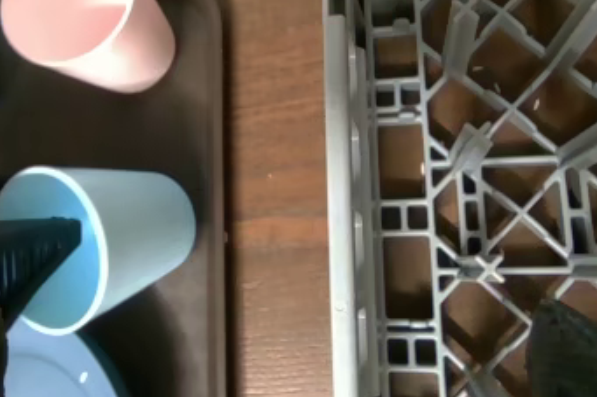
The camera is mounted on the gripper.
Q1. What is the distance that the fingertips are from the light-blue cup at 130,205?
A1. 19.0 cm

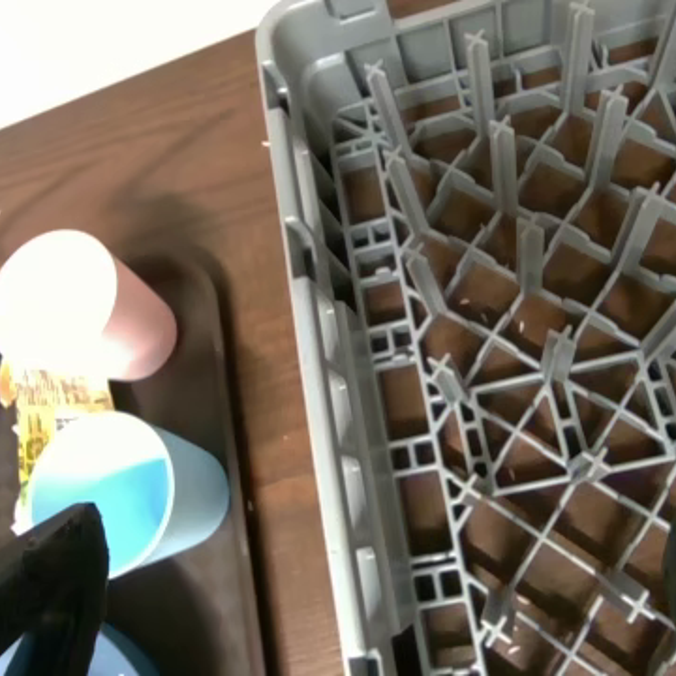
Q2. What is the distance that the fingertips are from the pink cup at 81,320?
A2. 27.3 cm

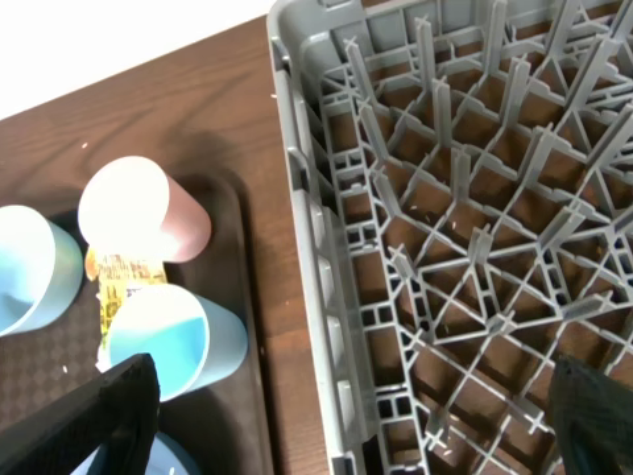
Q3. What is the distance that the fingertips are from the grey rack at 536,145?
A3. 23.4 cm

